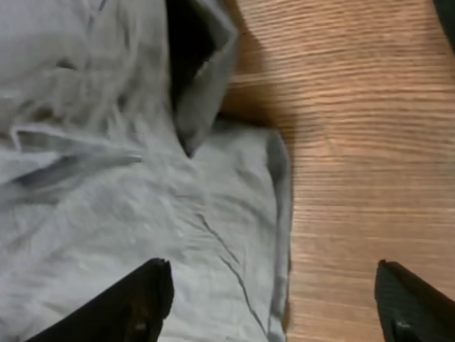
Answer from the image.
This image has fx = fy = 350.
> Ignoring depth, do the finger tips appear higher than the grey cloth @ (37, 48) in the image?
No.
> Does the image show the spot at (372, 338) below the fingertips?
Yes.
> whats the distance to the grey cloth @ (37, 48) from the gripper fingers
Right now, the grey cloth @ (37, 48) is 19.1 centimetres from the gripper tips.
